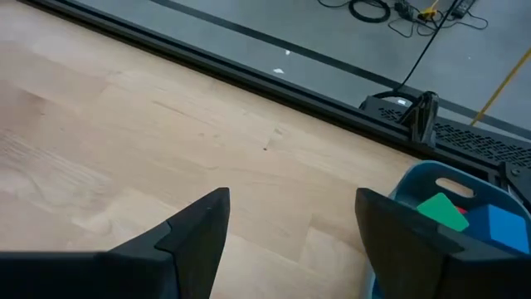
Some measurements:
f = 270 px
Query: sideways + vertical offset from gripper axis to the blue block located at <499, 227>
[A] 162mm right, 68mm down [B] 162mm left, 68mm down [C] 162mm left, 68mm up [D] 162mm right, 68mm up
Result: [A] 162mm right, 68mm down
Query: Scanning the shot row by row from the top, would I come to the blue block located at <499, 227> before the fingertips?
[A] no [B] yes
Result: [A] no
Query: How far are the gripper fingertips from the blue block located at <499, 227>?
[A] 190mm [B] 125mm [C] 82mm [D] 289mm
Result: [A] 190mm
